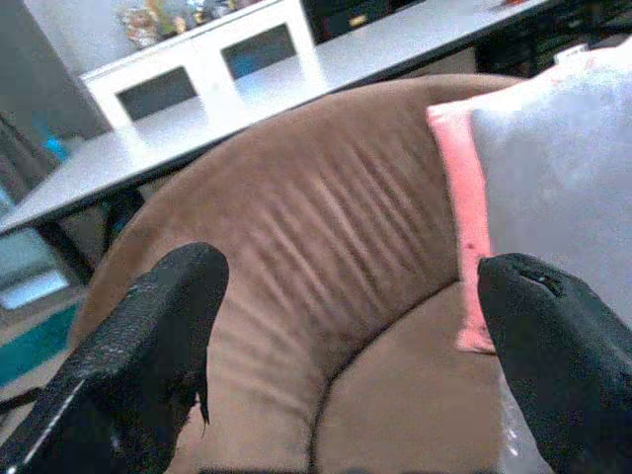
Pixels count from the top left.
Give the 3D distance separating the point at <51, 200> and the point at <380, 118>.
0.656 m
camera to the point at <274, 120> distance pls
0.658 m
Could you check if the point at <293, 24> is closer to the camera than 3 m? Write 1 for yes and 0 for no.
1
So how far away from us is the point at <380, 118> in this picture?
0.660 m
